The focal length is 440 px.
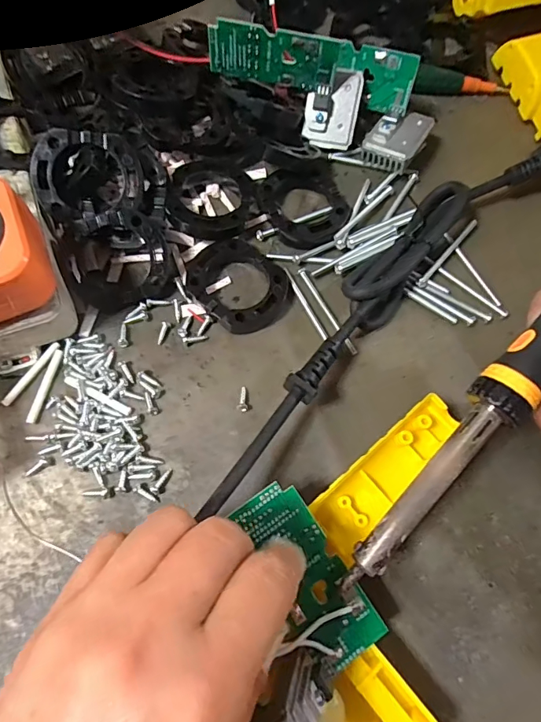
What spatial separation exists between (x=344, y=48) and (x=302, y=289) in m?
0.161

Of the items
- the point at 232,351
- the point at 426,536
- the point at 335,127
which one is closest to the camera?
the point at 426,536

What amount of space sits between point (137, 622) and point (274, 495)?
0.281 feet

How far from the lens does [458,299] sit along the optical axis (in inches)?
10.52

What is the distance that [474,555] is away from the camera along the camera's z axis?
0.718 feet

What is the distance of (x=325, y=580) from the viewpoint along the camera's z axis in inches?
7.39

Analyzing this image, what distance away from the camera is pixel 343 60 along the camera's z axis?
0.937ft

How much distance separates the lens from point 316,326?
25.8 centimetres

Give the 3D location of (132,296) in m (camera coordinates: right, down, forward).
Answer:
(-0.079, -0.037, 0.252)

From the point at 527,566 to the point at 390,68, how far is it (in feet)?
0.980

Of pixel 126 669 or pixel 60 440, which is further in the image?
pixel 60 440

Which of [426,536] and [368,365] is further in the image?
[368,365]

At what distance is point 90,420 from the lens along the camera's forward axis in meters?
0.231

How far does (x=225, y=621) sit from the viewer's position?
122mm

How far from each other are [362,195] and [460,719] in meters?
0.288

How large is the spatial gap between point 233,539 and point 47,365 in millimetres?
159

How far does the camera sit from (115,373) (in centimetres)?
24.2

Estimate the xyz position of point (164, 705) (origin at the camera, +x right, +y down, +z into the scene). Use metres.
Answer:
(-0.025, 0.082, 0.104)

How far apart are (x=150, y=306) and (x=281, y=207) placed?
109 mm

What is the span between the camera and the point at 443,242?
282 millimetres

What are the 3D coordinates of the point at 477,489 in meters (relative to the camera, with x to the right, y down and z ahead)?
(0.109, 0.068, 0.231)

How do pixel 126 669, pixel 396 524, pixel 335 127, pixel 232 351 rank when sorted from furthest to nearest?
pixel 335 127 > pixel 232 351 > pixel 396 524 > pixel 126 669

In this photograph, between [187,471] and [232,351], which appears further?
[232,351]
